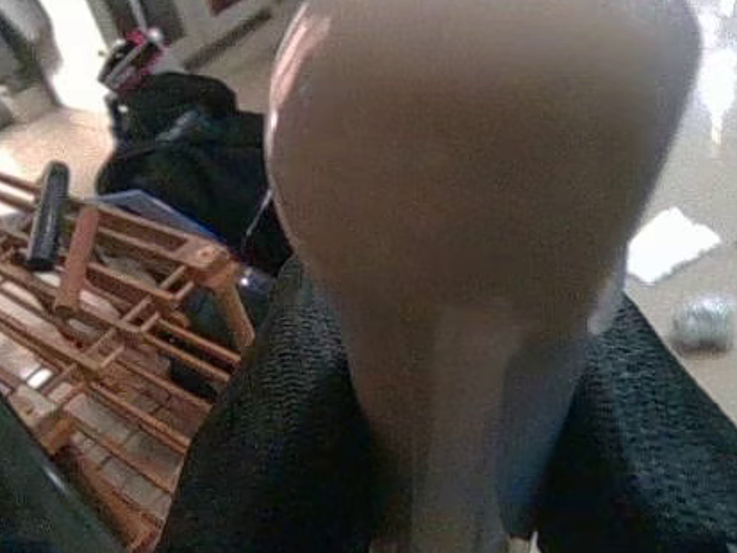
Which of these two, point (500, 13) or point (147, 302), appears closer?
point (500, 13)

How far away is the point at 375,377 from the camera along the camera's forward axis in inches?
2.43

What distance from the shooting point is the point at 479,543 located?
2.87 inches

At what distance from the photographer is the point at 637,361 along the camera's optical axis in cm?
7.0

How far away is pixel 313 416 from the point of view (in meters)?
0.07

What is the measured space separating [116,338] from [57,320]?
6.0 centimetres

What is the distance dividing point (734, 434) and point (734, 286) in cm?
109.9

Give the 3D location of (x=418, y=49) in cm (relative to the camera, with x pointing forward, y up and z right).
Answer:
(5.8, 1.8, 0.4)

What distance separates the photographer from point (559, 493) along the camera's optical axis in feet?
0.23

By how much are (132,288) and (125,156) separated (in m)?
0.44

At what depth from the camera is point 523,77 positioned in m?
0.06

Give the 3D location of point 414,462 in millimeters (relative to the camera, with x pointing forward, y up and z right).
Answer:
(66, -16, 4)

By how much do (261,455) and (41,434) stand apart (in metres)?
0.61

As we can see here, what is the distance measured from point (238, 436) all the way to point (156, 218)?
2.899 feet

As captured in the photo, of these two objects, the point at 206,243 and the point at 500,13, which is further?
the point at 206,243

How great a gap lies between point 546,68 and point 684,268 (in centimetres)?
113.8

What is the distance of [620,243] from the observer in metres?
0.06

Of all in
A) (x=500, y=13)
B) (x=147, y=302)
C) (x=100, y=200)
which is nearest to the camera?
(x=500, y=13)

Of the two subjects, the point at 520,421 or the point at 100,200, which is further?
the point at 100,200

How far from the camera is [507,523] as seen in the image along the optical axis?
0.07m

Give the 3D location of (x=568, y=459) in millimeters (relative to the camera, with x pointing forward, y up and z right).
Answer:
(69, -17, 18)

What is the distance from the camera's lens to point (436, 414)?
6.1 cm

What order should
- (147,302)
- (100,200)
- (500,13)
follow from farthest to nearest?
(100,200) > (147,302) > (500,13)
